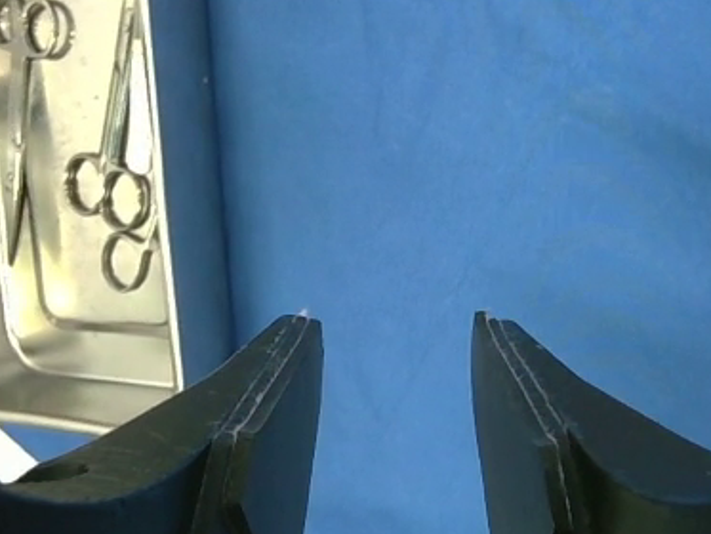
Question: What's the depth to the point at (x=14, y=239)?
A) 385 mm
B) 190 mm
C) 783 mm
Answer: A)

Question: What's the distance to the point at (x=542, y=39) from the camera position?
A) 373 mm
B) 247 mm
C) 163 mm
D) 563 mm
Answer: B)

Question: is the camera less than 200 mm away from the point at (x=60, y=302)
A) Yes
B) No
Answer: B)

Question: Tell me which of the point at (x=111, y=342) and the point at (x=273, y=126) is more distant from the lens.
A) the point at (x=273, y=126)
B) the point at (x=111, y=342)
Answer: B)

Question: Need depth of the point at (x=92, y=130) from the camera.
A) 350 mm
B) 583 mm
C) 1625 mm
D) 974 mm
Answer: A)

Question: How far does the point at (x=60, y=302) sit from the point at (x=481, y=285)?
A) 408 mm
B) 220 mm
Answer: B)

Question: What is the direct line distance between the point at (x=542, y=39) and the point at (x=92, y=130)?
A) 101 mm
B) 211 mm
C) 444 mm
D) 48 mm
Answer: B)

